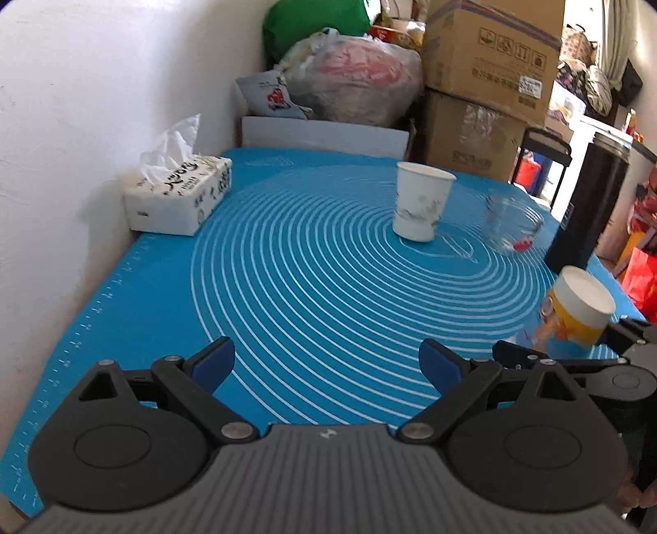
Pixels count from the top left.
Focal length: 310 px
Is it the surface at 493,372 or the surface at 272,418 that's farther from the camera?
Answer:
The surface at 272,418.
Please tell me the depth of the surface at 283,403 as seen from the camera.
Answer:
171 mm.
How far are the surface at 518,93 and the surface at 444,222 from each other?
Answer:
395 mm.
depth of the surface at 413,331
Answer:
231 mm.
Estimate depth: the surface at 444,222.
Answer:
395 mm.
Determine whether the surface at 518,93 or the surface at 182,87 is closer to the camera.
Answer:
The surface at 182,87.
